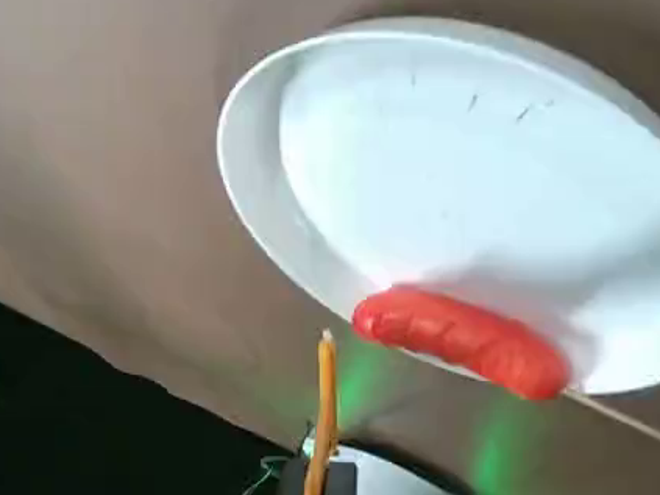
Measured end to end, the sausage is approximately 4 inches.
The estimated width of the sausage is 1 inch.
